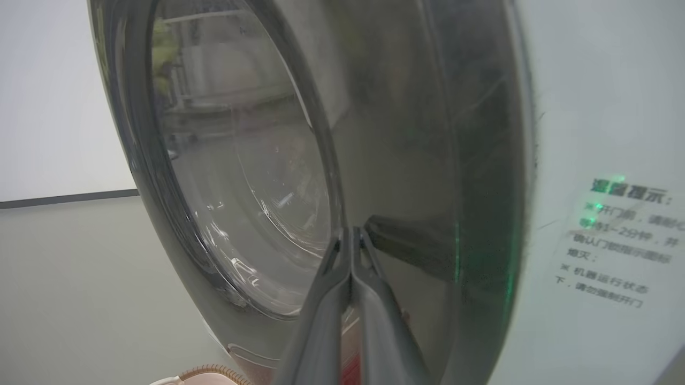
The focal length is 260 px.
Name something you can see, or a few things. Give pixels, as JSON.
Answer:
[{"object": "door", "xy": [418, 133]}]

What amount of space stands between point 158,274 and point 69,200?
952mm

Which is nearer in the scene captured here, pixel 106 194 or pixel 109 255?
pixel 109 255

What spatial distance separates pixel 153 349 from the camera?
532 mm

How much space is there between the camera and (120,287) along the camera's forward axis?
711 millimetres

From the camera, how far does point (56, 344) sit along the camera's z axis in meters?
0.537

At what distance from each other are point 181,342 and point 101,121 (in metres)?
1.200

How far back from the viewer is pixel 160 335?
1.855ft

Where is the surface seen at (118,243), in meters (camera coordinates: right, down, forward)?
(-0.822, 0.190, 0.933)

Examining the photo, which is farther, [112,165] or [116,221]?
[112,165]

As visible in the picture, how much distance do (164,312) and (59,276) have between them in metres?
0.445

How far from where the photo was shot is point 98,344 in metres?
0.541

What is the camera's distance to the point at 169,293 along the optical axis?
0.691 metres

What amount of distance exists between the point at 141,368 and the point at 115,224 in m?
0.814

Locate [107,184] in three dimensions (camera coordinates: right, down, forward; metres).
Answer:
(-1.190, -0.037, 1.285)

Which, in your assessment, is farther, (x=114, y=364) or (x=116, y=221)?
(x=116, y=221)

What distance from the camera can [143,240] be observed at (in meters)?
0.945

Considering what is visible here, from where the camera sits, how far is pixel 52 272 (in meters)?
0.769
